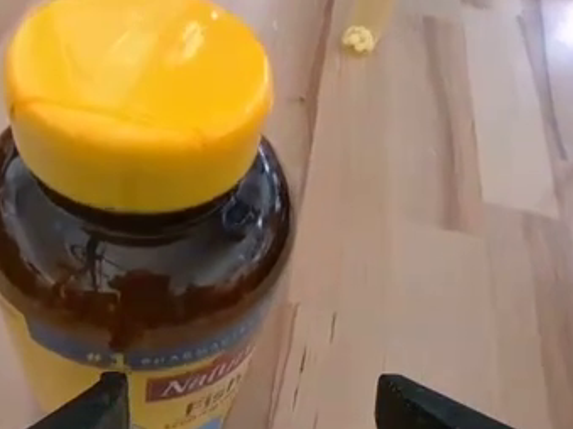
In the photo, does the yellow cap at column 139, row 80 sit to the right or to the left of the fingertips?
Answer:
left
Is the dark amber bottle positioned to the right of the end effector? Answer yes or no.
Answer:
No.
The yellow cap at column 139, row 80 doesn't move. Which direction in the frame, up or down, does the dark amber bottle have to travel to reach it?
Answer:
up
